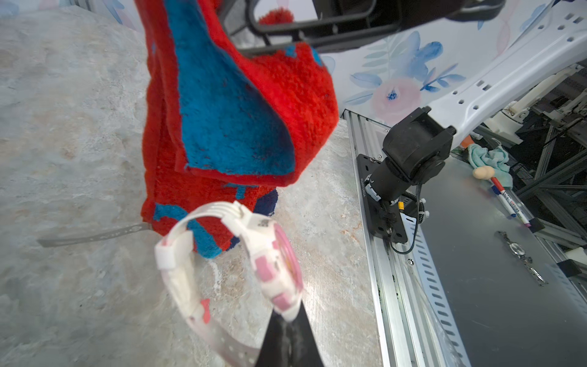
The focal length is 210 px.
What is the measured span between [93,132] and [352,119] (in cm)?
54.4

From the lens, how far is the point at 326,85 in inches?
3.68

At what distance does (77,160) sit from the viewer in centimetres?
24.9

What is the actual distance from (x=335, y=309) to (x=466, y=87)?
34.4cm

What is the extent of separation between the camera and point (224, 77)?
0.089m

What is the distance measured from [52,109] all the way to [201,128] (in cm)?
34.3

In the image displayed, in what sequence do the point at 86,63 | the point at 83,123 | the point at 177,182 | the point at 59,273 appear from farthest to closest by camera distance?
the point at 86,63
the point at 83,123
the point at 59,273
the point at 177,182

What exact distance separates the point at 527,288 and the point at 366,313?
374mm

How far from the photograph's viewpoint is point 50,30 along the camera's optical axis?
378 mm

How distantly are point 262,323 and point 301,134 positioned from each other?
0.196 meters

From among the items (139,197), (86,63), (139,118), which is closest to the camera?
(139,197)

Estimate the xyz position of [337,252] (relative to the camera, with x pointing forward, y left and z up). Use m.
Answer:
(0.296, -0.070, -0.089)

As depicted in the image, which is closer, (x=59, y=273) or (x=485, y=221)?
(x=59, y=273)

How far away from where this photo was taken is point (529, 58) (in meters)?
0.260

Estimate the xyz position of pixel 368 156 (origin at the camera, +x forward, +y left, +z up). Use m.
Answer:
(0.489, -0.189, 0.069)

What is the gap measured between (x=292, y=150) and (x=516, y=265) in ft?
1.895

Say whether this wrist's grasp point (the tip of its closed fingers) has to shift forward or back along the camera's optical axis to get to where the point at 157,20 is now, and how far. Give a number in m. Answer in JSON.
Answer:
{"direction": "back", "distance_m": 0.017}

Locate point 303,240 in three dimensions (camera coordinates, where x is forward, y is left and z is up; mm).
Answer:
(289, -20, -70)

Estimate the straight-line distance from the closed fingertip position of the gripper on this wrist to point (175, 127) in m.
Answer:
0.096

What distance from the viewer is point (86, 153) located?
258 millimetres

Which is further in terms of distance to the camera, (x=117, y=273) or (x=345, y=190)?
(x=345, y=190)

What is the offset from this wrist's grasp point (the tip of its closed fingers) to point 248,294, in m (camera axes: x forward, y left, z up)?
(0.128, 0.045, -0.058)

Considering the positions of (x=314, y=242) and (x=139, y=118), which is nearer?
(x=314, y=242)

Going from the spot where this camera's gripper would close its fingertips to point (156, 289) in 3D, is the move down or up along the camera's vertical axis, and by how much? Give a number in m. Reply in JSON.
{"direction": "down", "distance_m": 0.042}

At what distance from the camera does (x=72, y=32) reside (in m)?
0.396

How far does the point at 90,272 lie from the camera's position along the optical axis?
0.190 metres

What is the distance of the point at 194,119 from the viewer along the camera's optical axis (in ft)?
0.320
